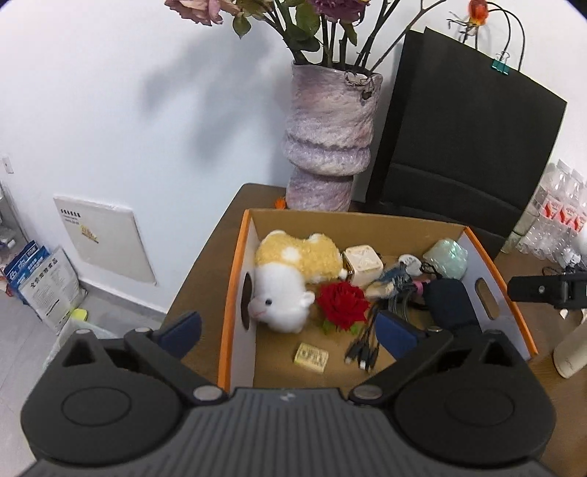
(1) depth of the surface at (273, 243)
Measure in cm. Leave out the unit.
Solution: 29.9
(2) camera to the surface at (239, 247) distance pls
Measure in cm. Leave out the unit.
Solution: 27.2
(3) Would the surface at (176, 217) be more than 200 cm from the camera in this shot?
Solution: no
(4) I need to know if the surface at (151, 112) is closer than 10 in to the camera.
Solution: no
